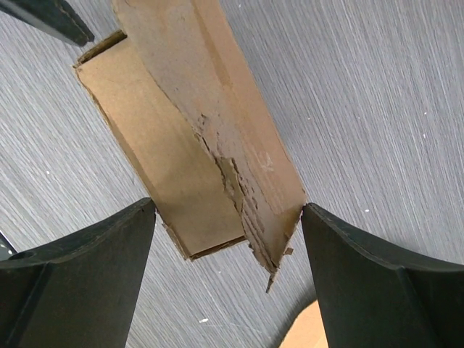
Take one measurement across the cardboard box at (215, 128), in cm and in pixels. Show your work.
Actual size ~ 6.7 cm
Edge pixels: (138, 173), (263, 101)
Size in the image = sqrt((263 - 138)**2 + (173 - 101)**2) = 144 px
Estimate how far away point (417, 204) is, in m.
0.292
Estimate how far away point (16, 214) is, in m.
0.224
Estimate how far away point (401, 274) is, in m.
0.063
